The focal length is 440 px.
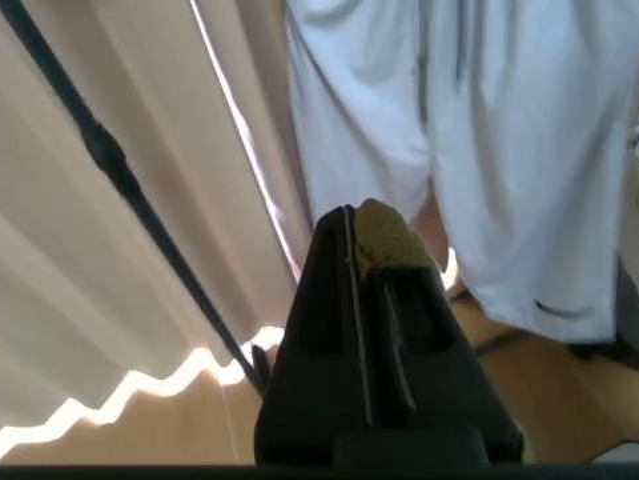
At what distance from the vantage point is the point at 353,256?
0.106 meters

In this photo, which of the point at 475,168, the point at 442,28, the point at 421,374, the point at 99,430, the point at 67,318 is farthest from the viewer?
the point at 99,430

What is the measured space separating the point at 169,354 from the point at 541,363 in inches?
37.30

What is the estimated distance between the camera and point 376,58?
0.602 metres

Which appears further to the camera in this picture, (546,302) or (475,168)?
(546,302)

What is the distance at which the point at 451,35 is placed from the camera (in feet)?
1.716

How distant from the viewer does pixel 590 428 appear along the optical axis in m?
0.958

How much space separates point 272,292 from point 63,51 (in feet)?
2.240

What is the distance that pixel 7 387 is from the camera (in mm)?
1022

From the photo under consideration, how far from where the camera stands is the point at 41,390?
1060 mm

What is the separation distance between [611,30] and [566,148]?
0.151 meters

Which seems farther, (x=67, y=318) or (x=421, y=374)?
(x=67, y=318)

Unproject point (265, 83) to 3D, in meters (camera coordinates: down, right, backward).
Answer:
(-0.243, -0.085, -0.671)

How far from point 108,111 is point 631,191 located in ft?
2.982

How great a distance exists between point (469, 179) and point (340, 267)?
2.047ft

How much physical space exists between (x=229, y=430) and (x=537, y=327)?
2.579ft

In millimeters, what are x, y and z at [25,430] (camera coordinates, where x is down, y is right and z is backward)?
(526, -814, -1198)

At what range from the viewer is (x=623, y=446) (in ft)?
3.034

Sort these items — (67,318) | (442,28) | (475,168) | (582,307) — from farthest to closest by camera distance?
(67,318)
(582,307)
(475,168)
(442,28)

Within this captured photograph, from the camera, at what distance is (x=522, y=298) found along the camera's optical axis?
0.853 metres

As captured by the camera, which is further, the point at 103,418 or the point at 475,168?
the point at 103,418

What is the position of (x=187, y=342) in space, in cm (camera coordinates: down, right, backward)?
(27.4, -36.0, -117.5)

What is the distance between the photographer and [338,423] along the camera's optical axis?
7.0 centimetres
